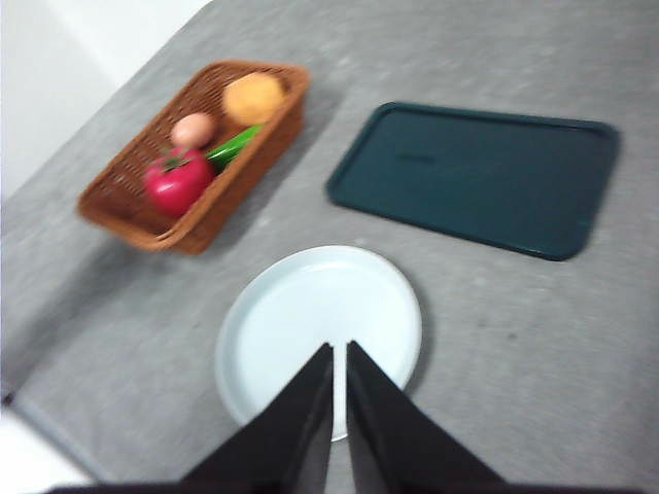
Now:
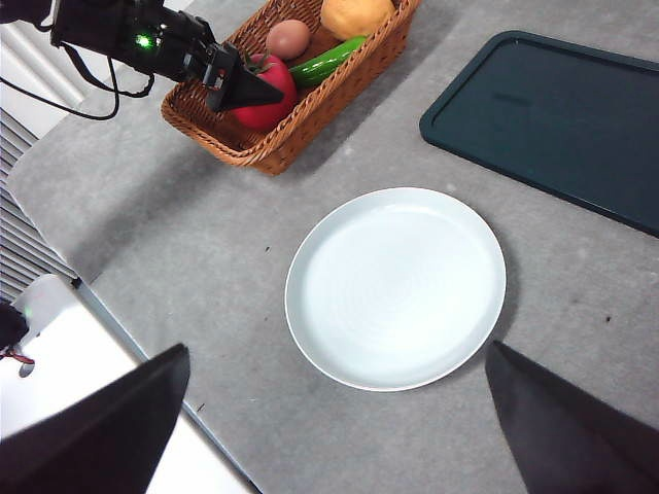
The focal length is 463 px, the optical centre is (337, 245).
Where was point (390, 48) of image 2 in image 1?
[288, 129]
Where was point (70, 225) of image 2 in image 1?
out of view
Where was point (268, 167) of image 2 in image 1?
[188, 247]
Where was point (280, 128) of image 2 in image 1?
[192, 211]
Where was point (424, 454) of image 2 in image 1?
out of view
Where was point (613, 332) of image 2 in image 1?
[518, 348]
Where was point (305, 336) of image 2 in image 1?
[242, 405]
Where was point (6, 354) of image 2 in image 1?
out of view
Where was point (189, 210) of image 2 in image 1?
[114, 302]
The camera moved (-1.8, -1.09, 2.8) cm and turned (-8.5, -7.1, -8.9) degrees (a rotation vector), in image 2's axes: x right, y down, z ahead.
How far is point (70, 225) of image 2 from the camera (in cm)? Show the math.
Same point in image 1: out of view, so can't triangulate
Estimated depth ≈ 59.5 cm
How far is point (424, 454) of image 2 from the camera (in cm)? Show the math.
Same point in image 1: out of view, so can't triangulate
Estimated depth ≈ 32.7 cm
